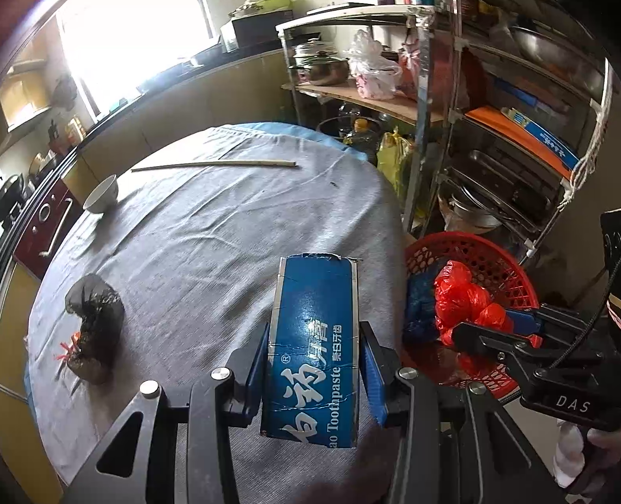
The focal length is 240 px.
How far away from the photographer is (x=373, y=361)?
85mm

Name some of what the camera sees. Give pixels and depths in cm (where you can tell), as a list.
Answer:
- blue toothpaste box [315,334]: 9.9 cm
- grey cloth [216,232]: 30.6 cm
- white bowl [102,194]
- basket [488,252]: 29.7 cm
- long stick [216,163]: 42.7 cm
- metal shelf rack [488,125]: 34.7 cm

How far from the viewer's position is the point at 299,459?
0.138 m

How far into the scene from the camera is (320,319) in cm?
10.3

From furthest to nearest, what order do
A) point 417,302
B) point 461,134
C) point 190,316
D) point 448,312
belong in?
point 461,134, point 417,302, point 190,316, point 448,312

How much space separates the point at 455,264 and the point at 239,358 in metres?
0.148

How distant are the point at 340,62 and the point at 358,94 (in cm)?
22.8

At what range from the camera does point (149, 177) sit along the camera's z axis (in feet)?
1.577

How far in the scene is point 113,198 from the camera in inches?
16.84

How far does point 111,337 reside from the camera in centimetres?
20.5

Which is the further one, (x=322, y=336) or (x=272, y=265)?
(x=272, y=265)

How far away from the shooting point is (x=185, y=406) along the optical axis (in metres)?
0.061

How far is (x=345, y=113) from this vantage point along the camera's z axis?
36.38 inches

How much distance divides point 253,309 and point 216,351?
0.057 meters

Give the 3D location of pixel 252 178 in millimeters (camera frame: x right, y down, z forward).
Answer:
(-93, -119, 371)

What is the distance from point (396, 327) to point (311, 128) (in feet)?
3.649

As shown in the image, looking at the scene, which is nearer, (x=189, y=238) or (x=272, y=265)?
(x=272, y=265)

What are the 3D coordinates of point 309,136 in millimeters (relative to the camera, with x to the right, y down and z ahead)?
(-1, -226, 436)
